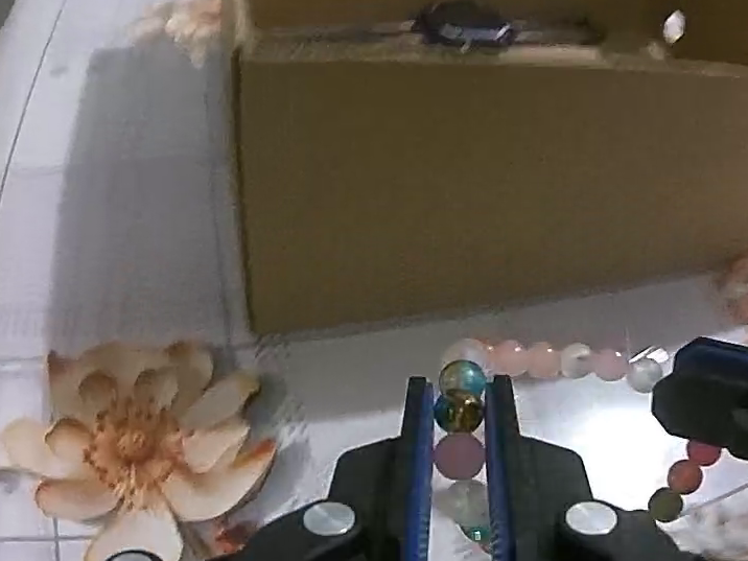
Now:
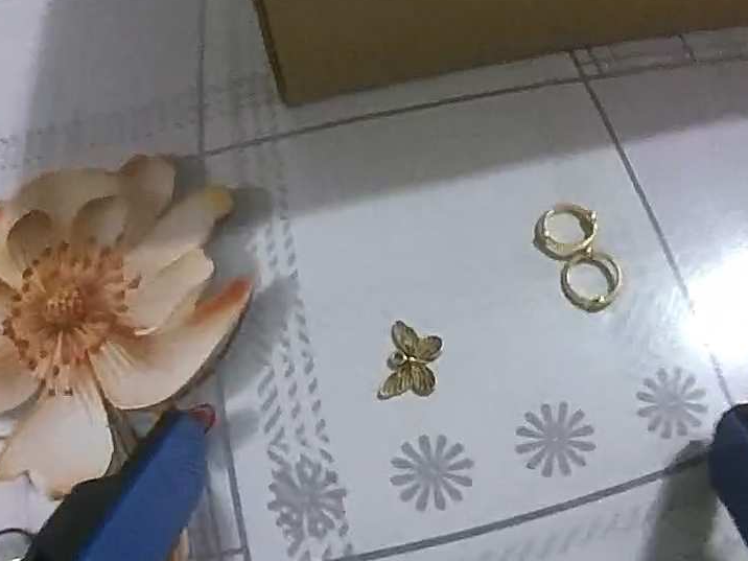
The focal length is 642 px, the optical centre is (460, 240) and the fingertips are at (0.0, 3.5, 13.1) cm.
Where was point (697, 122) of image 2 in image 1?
[573, 342]
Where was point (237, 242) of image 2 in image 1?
[265, 413]
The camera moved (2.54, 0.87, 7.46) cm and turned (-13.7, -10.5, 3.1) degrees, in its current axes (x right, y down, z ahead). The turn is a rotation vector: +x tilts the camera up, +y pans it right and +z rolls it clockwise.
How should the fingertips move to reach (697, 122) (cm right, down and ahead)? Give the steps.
Match in image 1: (573, 342)
Lens distortion: too large to triangulate
Depth by eye: about 15.6 cm
Right of the camera: about 6.1 cm
Down from the camera: about -3.0 cm
Offset = (right, down, depth) - fingertips = (6.1, -3.0, 15.6) - (0.0, 3.5, 13.1) = (6.1, -6.5, 2.5) cm
Would the fingertips close on that exact spot? no
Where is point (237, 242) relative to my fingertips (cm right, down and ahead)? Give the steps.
Match in image 1: (265, 413)
Lens distortion: significant, but it mostly cancels in the depth
Without the rotation = (265, 413) rotated by (13.7, 10.5, -3.1) degrees = (398, 258)
Shift in x = 398 - 237 = 161 px
Pixels from centre = 398 - 460 = -62 px
Depth = (focal length * move right - pixels from centre * move ahead) / shift = (642 * 2.54 - (-62) * 7.46) / 161 = (1630.68 - (-462.52)) / 161 = 2093.2 / 161 = 13.0 cm
Right of the camera: about -4.7 cm
Down from the camera: about 0.1 cm
Offset = (right, down, depth) - fingertips = (-4.7, 0.1, 13.0) - (0.0, 3.5, 13.1) = (-4.7, -3.4, -0.1) cm
Would the fingertips close on that exact spot? no
